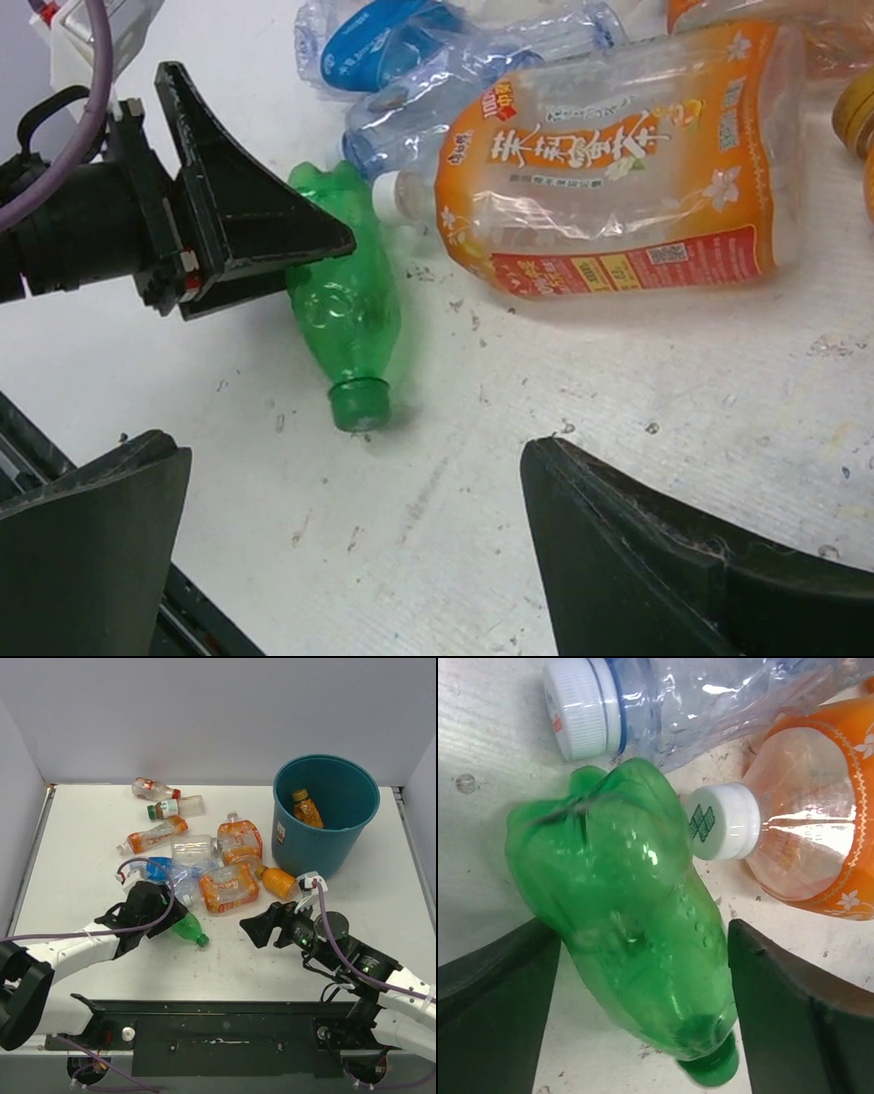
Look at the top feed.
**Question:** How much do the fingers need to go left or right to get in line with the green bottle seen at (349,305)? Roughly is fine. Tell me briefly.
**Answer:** 5 millimetres left.

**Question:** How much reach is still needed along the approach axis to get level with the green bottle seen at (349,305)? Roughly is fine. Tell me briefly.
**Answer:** 166 millimetres more.

